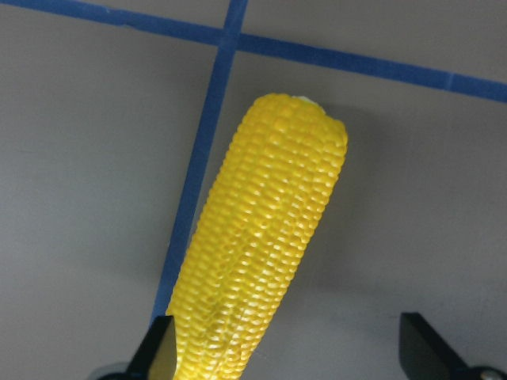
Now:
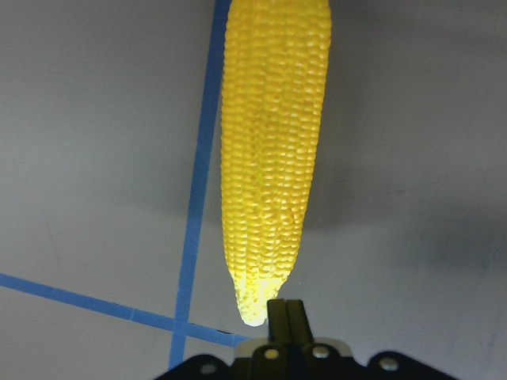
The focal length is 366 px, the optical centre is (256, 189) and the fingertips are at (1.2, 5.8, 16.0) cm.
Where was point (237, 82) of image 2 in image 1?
[228, 191]
